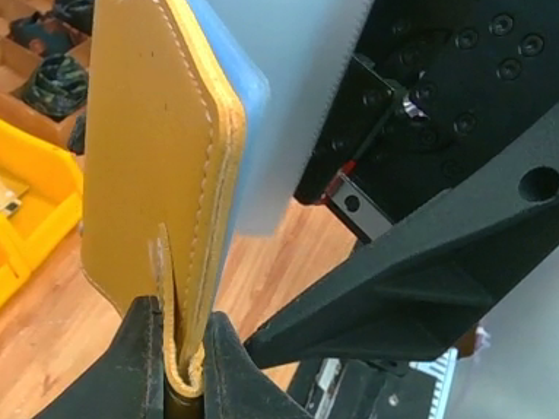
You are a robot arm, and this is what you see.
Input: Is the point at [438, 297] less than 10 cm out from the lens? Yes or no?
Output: No
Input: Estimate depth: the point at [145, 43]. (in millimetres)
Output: 116 mm, roughly.
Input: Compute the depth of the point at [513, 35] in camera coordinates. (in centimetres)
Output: Approximately 18.0 cm.
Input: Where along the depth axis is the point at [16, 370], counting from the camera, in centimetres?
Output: The point at [16, 370] sits about 56.4 cm away.
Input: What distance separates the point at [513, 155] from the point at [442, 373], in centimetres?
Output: Just about 59.4 cm.
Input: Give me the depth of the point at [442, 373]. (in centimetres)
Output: About 70.5 cm from the camera.
